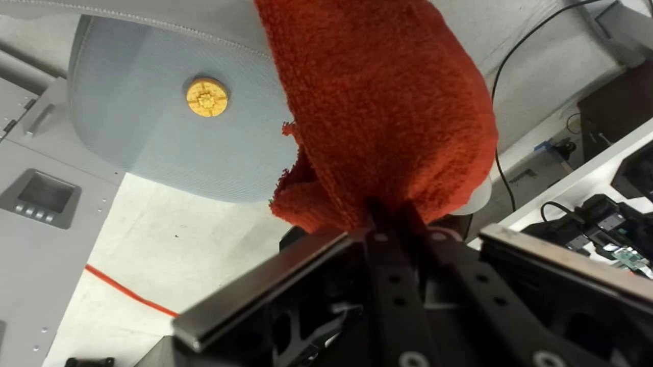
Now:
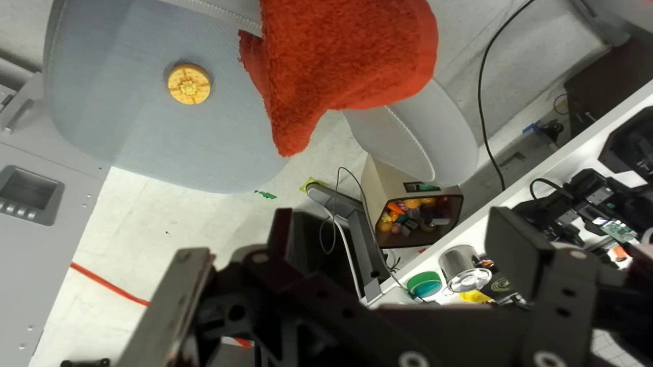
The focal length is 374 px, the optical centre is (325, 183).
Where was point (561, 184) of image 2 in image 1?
[572, 208]
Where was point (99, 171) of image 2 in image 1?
[115, 176]
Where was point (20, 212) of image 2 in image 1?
[39, 215]
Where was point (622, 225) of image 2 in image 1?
[634, 252]
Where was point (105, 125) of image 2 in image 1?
[124, 134]
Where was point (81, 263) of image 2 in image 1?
[92, 263]
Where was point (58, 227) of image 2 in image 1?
[74, 230]
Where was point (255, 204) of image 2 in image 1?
[264, 212]
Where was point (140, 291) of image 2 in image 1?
[146, 292]
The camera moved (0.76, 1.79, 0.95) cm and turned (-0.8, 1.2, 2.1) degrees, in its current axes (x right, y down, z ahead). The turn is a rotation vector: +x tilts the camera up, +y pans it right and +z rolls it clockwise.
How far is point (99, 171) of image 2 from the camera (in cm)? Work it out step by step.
Same point in image 1: (115, 176)
Lens distortion: small
With the camera's turn undone = (115, 176) rotated by (0.8, -1.2, -2.1) degrees = (104, 179)
Parallax in y = 179 - 171 = 8 px, too small to triangulate
Depth by eye ≈ 91.7 cm
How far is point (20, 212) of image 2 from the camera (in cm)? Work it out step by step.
Same point in image 1: (39, 215)
Lens distortion: small
With the camera's turn undone = (39, 215) rotated by (0.8, -1.2, -2.1) degrees = (28, 221)
Parallax in y = 221 - 212 = 9 px, too small to triangulate
Depth by eye ≈ 74.3 cm
